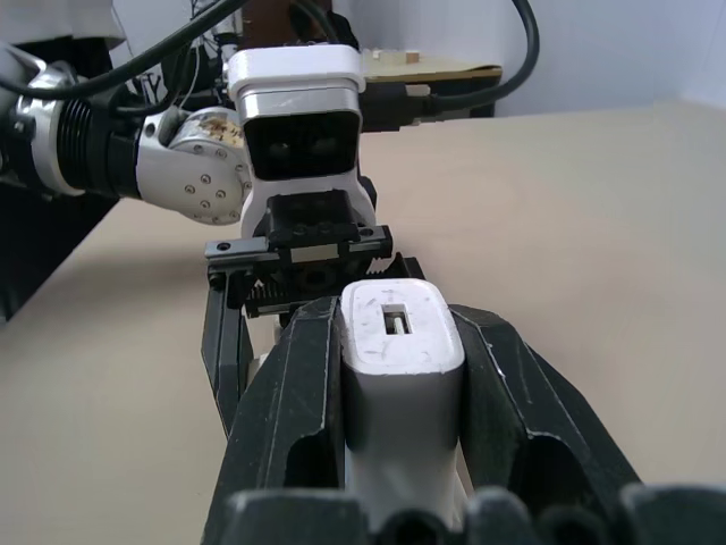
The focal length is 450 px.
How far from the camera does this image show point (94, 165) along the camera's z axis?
0.824 feet

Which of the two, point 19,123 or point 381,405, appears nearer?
point 381,405

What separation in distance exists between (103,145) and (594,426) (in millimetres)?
271

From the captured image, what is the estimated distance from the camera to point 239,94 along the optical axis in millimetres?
148

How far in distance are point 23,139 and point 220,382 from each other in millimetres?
203

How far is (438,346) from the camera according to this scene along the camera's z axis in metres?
0.079

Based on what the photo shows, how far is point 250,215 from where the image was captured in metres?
0.189

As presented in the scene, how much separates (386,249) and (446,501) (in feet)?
0.339

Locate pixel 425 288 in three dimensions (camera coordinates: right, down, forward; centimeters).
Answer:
(1.5, 0.4, 9.6)

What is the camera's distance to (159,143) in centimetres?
24.6

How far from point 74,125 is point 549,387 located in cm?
27.4

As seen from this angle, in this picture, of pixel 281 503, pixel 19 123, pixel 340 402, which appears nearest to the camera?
pixel 281 503

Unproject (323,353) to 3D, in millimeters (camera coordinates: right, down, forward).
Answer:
(-5, 13, 71)

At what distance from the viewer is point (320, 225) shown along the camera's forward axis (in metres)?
0.171

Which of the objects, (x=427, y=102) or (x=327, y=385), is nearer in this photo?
(x=327, y=385)

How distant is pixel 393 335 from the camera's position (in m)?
0.082

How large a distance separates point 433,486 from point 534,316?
0.162m

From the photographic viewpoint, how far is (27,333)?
0.246 m

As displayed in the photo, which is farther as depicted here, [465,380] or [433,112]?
[433,112]

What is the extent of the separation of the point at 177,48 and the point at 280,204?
73 millimetres

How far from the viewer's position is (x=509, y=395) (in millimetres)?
63

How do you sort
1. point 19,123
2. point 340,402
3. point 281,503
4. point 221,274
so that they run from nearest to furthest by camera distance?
point 281,503, point 340,402, point 221,274, point 19,123

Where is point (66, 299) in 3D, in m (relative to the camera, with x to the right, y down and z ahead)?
(-0.180, 0.017, 0.274)
